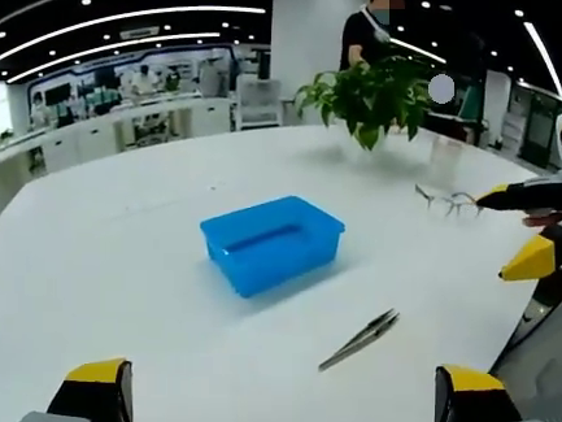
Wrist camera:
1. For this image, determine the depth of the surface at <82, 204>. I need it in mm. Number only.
527
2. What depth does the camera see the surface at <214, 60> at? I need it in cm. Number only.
479.9
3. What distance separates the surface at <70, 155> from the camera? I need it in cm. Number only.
193.1
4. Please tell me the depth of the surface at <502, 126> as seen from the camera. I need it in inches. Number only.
164.2
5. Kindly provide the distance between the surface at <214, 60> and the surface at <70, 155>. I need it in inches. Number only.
151.1
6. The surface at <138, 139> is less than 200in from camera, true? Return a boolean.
True
